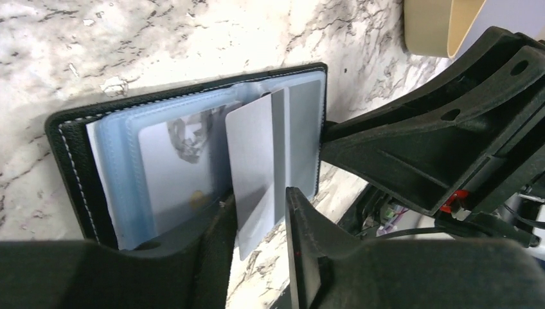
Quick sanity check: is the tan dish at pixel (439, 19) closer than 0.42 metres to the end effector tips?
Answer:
yes
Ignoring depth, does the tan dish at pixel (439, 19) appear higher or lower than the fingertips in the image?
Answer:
higher
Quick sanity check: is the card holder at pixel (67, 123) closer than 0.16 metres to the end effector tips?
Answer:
yes
